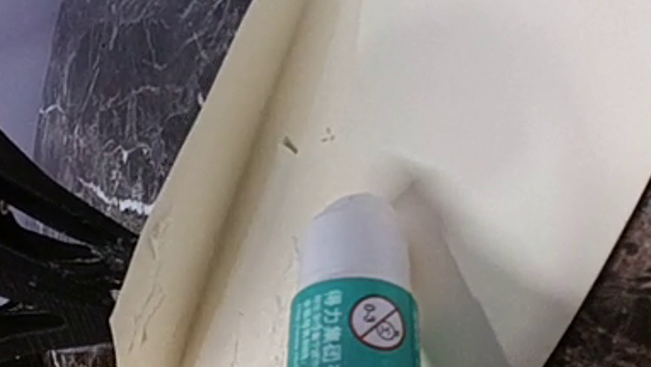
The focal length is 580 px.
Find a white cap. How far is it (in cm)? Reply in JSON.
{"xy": [353, 241], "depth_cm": 10.1}
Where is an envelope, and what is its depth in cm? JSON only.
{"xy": [462, 77], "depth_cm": 11.4}
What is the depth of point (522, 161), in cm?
9.9
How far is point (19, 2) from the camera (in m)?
0.567
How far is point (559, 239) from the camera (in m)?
0.090
